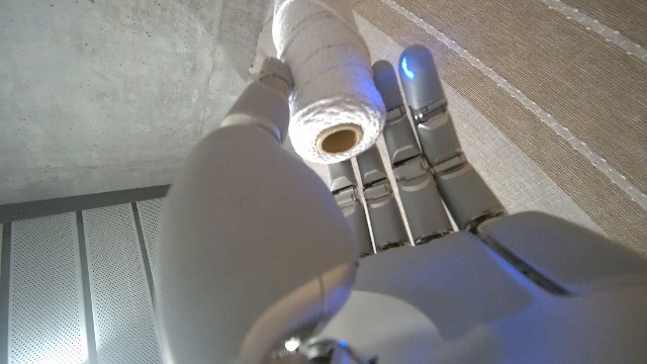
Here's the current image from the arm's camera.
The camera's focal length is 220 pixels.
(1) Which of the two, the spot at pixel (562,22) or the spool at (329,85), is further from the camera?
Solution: the spot at pixel (562,22)
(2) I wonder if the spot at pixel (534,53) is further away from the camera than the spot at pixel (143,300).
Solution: no
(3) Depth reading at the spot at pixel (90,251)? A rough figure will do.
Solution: 901 millimeters
